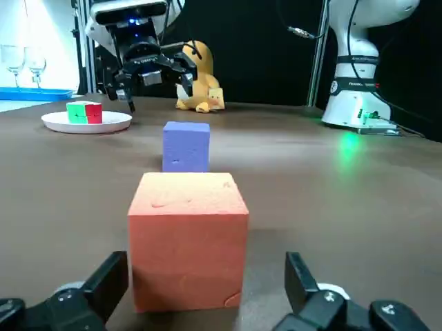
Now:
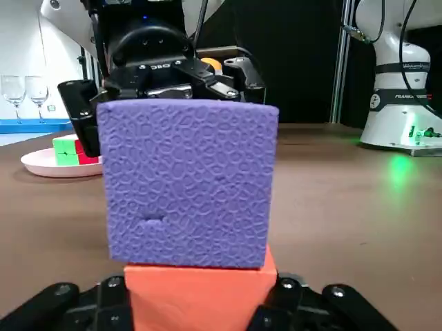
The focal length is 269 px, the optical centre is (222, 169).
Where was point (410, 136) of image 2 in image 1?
[359, 117]
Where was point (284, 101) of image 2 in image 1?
[266, 83]
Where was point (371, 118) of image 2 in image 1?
[330, 101]
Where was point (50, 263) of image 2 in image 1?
[85, 175]
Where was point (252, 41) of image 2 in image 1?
[239, 25]
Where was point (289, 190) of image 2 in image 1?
[248, 148]
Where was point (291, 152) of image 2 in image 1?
[261, 125]
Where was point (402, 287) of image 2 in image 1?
[294, 192]
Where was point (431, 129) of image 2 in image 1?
[376, 112]
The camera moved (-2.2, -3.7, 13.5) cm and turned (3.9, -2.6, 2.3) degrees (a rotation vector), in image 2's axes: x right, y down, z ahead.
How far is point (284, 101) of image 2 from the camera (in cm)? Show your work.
Same point in image 1: (266, 83)
Lens distortion: small
Without the rotation = (266, 83) rotated by (-3.9, 2.6, -2.3) degrees = (275, 100)
Shift in x = 275 − 284 = -9 px, too small to triangulate
Depth ≈ 131.7 cm
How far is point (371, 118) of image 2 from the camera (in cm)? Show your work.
Same point in image 1: (330, 101)
Lens distortion: small
Without the rotation = (330, 101) rotated by (-3.9, 2.6, -2.3) degrees = (340, 115)
Shift in x = 340 − 371 = -31 px
Pixels from centre = 340 − 222 = 118 px
Depth = (focal length × move right − pixels from centre × move ahead) / shift = (269 × (-2.2) − 118 × 13.5) / (-31) = (-591.8 − 1593) / (-31) = -2184.8 / (-31) = 70.5 cm
